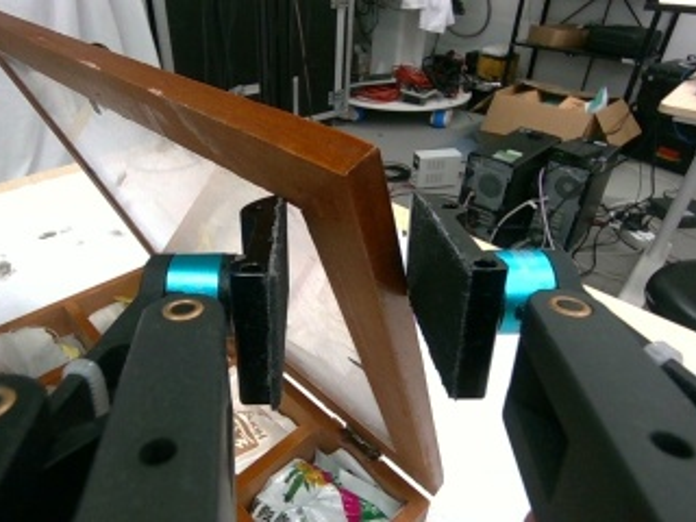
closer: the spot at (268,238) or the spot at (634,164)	the spot at (268,238)
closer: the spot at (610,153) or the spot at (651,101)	the spot at (610,153)
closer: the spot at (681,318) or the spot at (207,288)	the spot at (207,288)
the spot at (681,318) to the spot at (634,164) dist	80 inches
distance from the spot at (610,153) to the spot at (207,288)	74 inches
